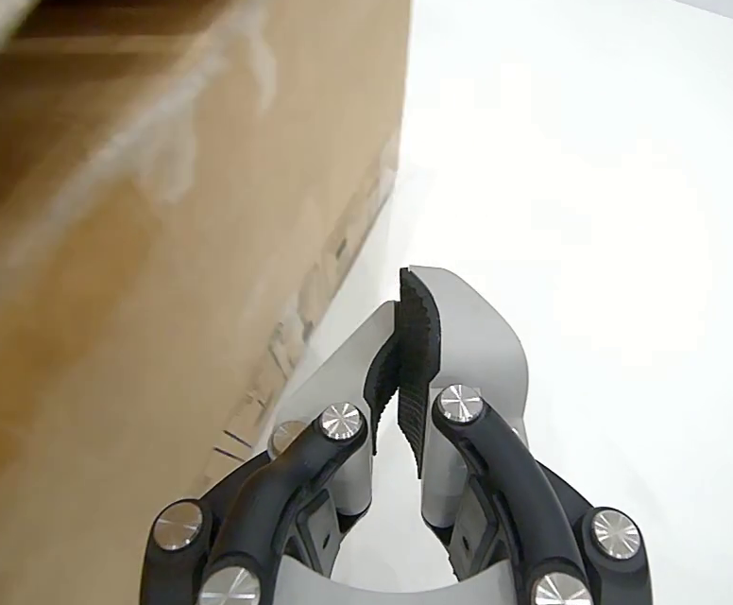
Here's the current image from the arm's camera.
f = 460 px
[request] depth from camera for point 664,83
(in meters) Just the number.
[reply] 0.302
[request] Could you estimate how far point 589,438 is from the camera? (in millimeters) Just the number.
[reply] 203
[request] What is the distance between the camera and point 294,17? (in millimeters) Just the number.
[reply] 109
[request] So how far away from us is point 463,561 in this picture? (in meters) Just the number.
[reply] 0.087
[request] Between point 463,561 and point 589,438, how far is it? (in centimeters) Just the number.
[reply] 14.4
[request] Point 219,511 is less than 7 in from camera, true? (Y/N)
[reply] Y
